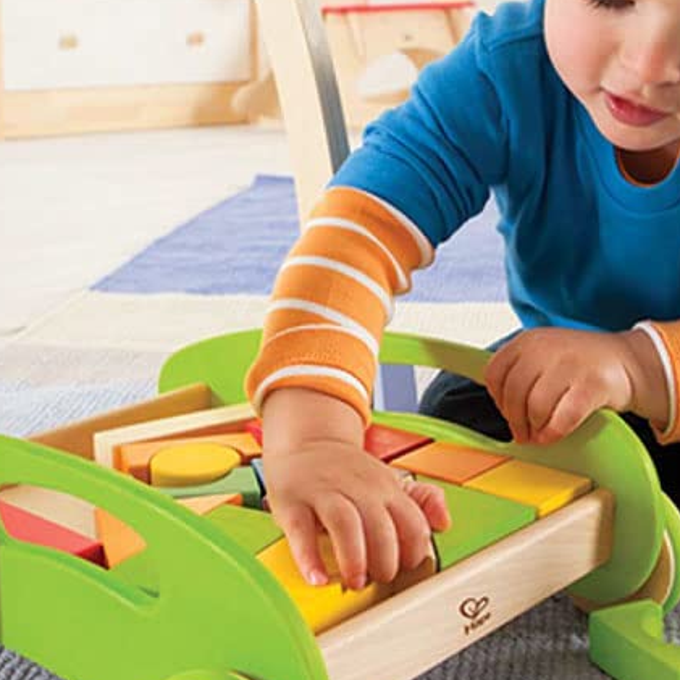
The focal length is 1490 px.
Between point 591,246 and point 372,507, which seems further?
point 591,246

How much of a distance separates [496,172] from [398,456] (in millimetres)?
157

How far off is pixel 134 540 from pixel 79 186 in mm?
1504

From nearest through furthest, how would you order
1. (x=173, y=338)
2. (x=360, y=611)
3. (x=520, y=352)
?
(x=360, y=611) → (x=520, y=352) → (x=173, y=338)

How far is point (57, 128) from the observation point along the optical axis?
262 centimetres

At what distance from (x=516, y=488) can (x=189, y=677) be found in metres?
0.19

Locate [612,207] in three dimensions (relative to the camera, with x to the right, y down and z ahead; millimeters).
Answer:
(134, -65, 723)

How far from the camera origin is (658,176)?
73cm

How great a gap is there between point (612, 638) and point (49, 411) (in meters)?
0.50

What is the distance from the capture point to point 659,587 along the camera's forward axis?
0.68m

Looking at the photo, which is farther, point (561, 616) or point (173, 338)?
point (173, 338)

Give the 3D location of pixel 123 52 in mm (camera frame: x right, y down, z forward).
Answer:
(-388, -516, 2671)

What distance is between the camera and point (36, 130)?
2596 mm

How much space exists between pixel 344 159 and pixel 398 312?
56 centimetres

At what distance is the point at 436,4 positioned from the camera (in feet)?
8.59

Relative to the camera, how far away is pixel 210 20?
275cm

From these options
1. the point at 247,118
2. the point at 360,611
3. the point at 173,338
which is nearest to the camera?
the point at 360,611

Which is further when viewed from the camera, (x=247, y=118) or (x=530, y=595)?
(x=247, y=118)

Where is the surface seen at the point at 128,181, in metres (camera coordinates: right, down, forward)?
(-0.30, -0.22, 2.09)

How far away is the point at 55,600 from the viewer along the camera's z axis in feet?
1.93

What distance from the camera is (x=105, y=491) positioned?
56cm

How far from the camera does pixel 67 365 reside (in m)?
1.15

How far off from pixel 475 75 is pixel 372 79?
2510 mm
